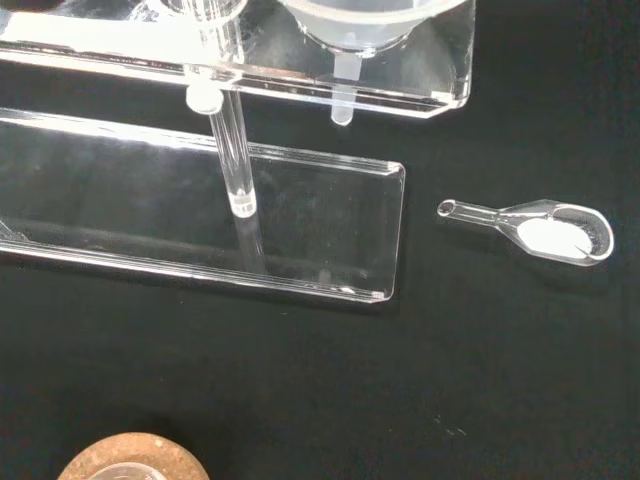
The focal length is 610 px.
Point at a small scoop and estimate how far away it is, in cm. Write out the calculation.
Pixel: (554, 230)
Edges: (440, 205), (613, 243)
Apparent size = √((613 - 440)² + (243 - 205)²) = 177 px
Real size ≈ 10.5 cm
Distance = focal length · real size / apparent size = 610 · 10.5 / 177 = 36.2 cm
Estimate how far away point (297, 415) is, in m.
0.339
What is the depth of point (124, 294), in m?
0.362
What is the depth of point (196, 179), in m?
0.393
